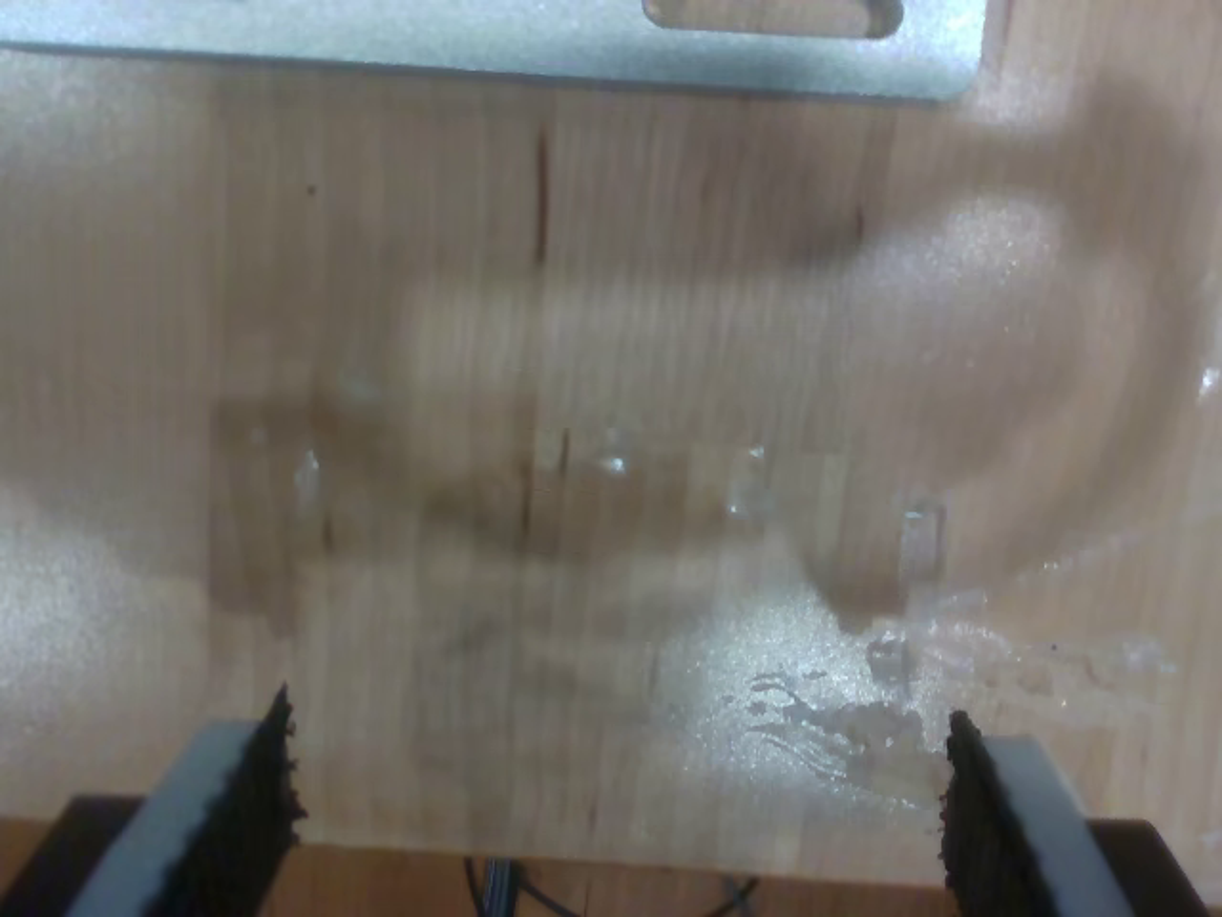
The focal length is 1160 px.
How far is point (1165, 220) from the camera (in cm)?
15.7
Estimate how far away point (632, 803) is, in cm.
17.7
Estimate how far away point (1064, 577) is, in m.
0.170
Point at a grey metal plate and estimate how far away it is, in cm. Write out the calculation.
Pixel: (480, 46)
Edges: (33, 50), (980, 50)
Size in pixels = 980 − 33 = 947 px
Physical size ≈ 11.9 cm
Depth = focal length × physical size / size in pixels = 1160 × 11.9 / 947 = 14.6 cm
